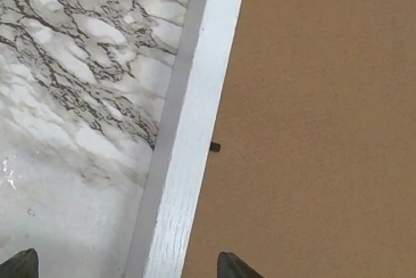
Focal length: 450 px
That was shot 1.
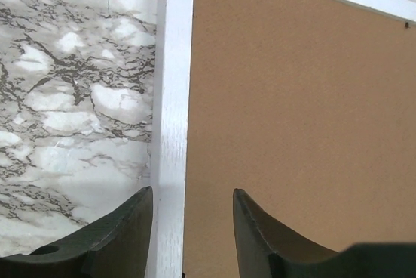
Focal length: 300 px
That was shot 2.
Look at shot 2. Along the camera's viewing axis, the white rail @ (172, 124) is 188 millimeters out.
